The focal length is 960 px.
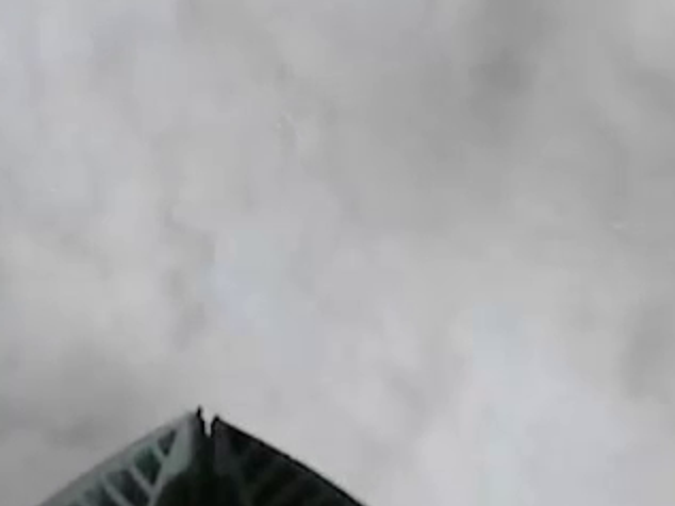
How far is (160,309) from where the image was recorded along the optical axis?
170 mm

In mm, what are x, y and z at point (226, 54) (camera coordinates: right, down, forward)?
(-20, -36, 174)

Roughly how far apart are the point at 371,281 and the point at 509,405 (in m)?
0.030

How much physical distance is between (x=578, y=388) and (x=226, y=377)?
0.058 metres

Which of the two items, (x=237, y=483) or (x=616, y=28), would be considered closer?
(x=237, y=483)

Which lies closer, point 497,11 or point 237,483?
point 237,483

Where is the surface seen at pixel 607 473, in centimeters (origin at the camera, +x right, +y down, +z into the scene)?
(4.2, 3.4, 15.3)

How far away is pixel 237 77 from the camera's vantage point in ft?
0.567

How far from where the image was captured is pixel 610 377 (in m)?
0.155

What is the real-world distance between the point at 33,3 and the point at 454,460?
11.6 cm

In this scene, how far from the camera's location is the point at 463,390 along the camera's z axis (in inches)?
6.24

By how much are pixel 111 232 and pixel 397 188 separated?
53 mm

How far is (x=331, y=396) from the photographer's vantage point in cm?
16.2

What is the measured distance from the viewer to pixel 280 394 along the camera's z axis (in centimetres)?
16.4

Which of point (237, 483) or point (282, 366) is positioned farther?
point (282, 366)

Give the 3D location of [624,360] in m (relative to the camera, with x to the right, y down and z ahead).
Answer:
(0.045, 0.017, 0.155)

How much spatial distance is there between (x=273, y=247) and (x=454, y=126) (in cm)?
3.7

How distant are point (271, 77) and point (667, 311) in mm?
77

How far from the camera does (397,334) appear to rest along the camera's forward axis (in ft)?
0.530

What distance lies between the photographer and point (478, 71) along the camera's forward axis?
0.541ft

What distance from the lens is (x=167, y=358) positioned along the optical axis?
168mm
